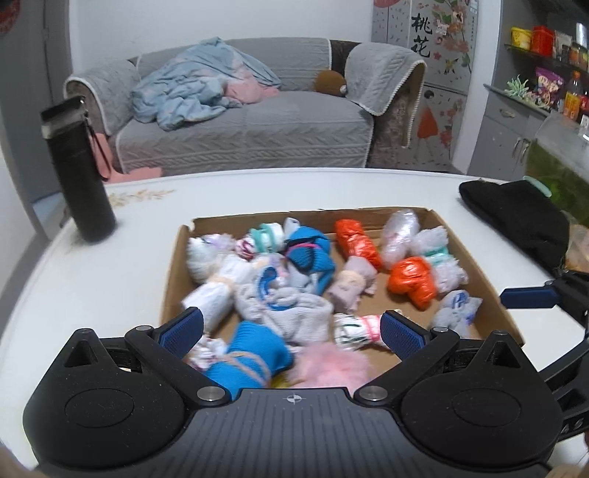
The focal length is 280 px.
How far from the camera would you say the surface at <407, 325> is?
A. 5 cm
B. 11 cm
B
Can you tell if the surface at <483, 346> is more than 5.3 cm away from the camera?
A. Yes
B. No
A
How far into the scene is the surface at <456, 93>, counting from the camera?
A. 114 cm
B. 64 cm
A
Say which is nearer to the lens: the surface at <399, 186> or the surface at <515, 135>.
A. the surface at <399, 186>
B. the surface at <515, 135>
A
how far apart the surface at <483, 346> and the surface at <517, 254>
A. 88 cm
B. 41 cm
B
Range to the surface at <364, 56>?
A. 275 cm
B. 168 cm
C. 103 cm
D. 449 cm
C
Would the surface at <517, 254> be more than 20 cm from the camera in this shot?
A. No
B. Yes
B
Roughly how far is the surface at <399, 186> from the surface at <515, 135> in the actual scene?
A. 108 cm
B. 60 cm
A
